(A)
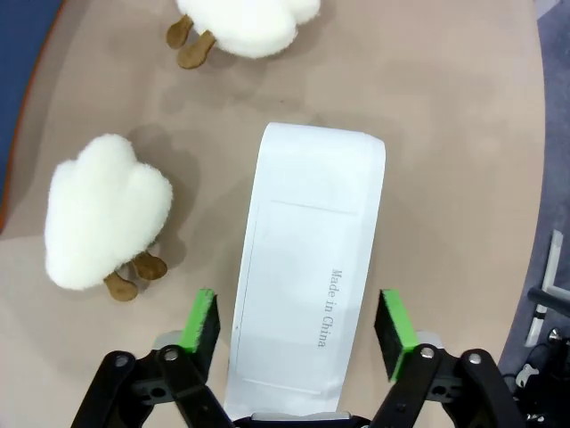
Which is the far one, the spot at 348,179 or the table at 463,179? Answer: table at 463,179
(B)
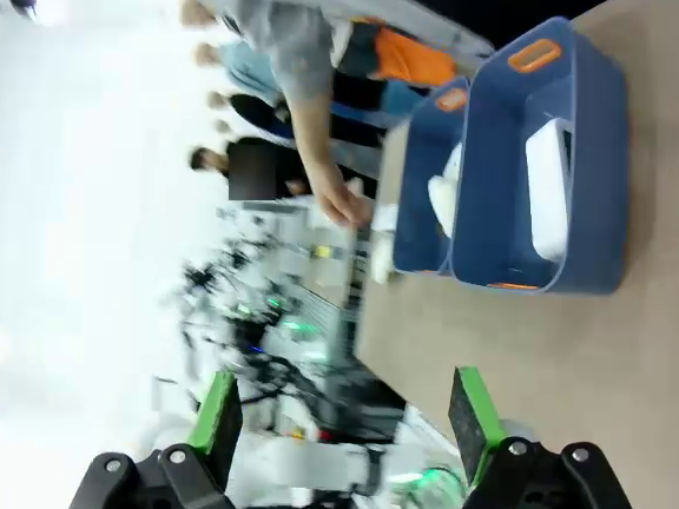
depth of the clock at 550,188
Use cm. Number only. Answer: 36
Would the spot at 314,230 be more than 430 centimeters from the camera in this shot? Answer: no
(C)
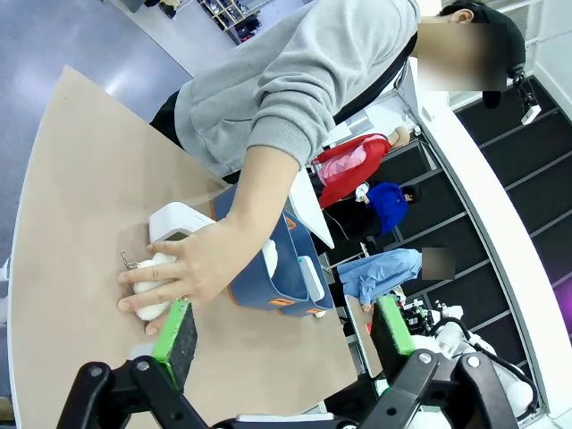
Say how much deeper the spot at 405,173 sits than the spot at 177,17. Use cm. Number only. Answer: 189
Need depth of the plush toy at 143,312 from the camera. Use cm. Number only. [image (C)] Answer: 38
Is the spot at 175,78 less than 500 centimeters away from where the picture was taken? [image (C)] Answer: yes
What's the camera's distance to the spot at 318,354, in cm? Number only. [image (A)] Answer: 11
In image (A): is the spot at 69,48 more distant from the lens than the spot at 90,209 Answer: yes
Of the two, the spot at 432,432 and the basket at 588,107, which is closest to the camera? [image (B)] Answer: basket at 588,107
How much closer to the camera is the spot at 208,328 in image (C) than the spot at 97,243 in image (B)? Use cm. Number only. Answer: 333
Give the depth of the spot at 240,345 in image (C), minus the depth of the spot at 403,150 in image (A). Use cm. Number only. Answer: 39
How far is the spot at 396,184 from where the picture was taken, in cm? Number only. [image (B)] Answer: 100
